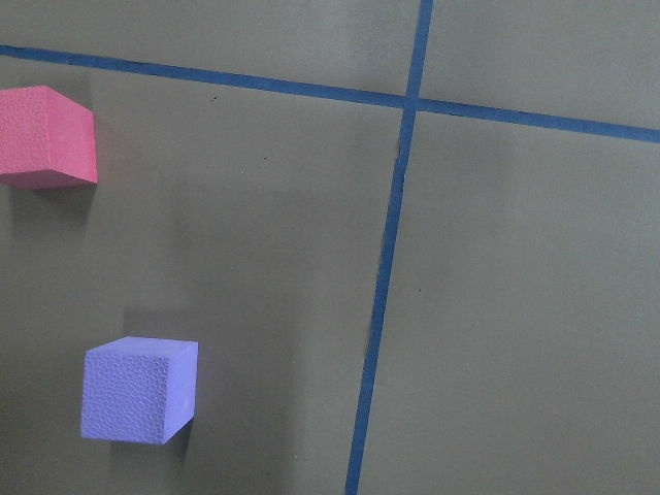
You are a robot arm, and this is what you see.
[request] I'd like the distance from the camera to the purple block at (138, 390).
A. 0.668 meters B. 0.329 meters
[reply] B
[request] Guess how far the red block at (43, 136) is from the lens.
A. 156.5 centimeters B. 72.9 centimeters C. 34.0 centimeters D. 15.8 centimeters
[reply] C
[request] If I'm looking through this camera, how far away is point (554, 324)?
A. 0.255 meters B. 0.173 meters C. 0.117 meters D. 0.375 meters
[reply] D
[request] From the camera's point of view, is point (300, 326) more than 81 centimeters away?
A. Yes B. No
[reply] B
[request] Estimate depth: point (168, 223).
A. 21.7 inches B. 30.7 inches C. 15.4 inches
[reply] C
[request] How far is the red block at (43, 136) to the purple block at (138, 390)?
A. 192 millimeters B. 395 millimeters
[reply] A
